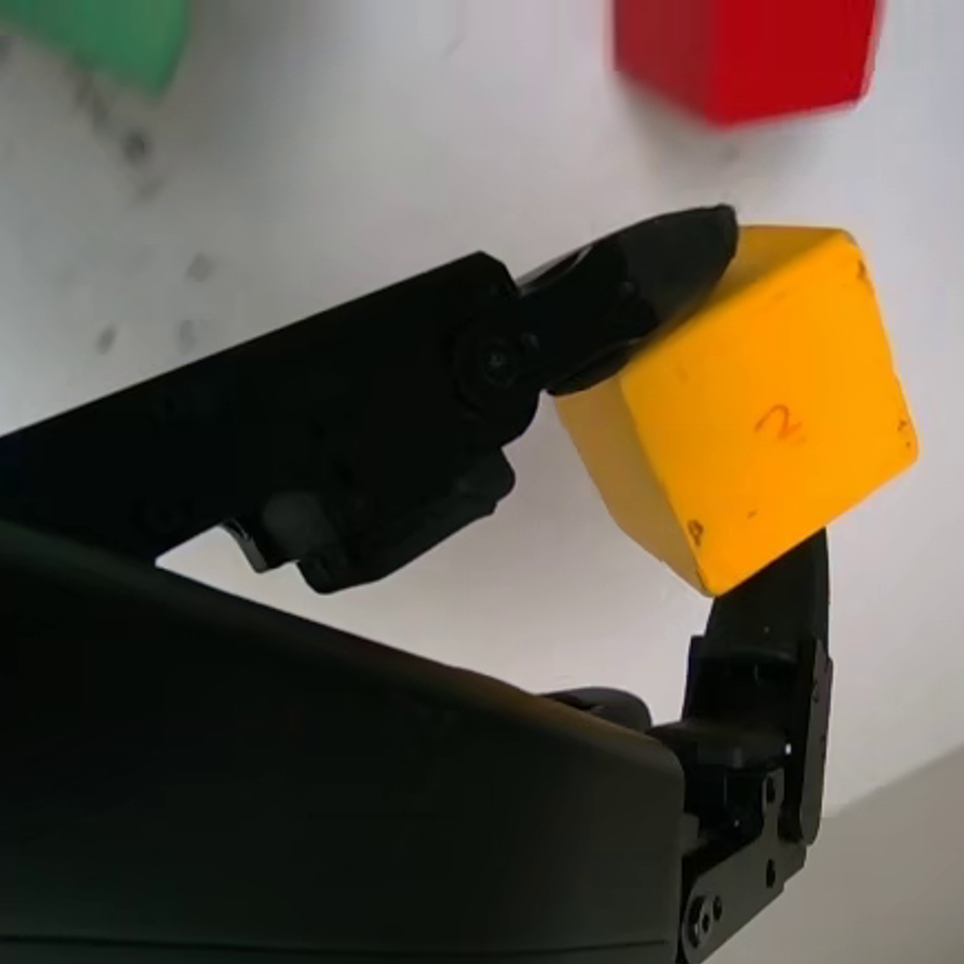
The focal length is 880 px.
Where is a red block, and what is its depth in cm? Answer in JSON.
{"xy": [736, 61], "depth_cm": 19.5}
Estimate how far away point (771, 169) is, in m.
0.278
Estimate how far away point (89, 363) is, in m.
0.220
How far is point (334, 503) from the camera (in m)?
0.081
